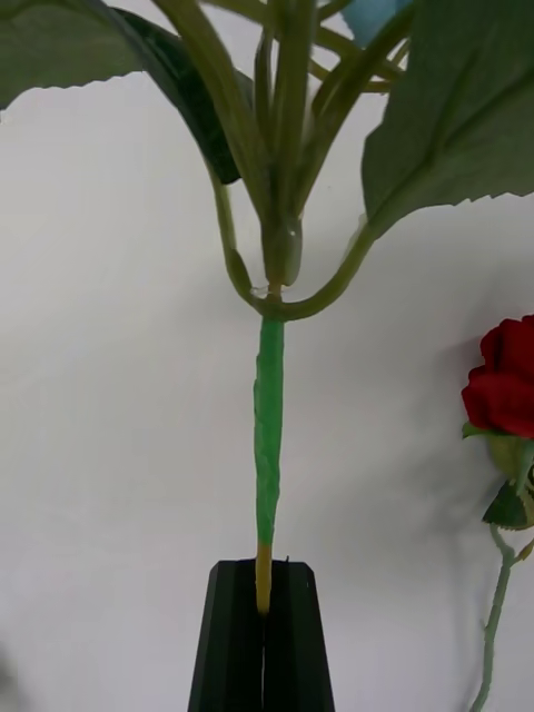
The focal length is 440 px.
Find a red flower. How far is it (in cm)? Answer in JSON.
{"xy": [505, 389], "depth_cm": 22.7}
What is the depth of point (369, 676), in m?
0.305
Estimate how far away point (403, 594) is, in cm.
29.5
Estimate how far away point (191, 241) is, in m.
0.253
